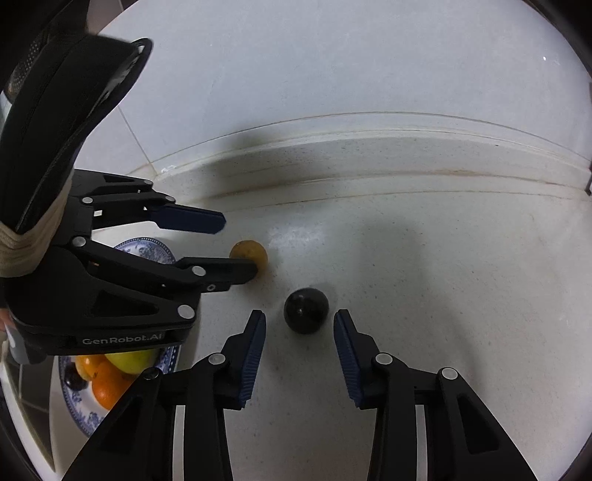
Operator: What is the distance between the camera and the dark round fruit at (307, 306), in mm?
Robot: 124
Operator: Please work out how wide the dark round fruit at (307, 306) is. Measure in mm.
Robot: 25
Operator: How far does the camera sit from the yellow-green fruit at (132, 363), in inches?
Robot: 4.2
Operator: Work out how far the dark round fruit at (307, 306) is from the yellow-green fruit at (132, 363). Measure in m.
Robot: 0.121
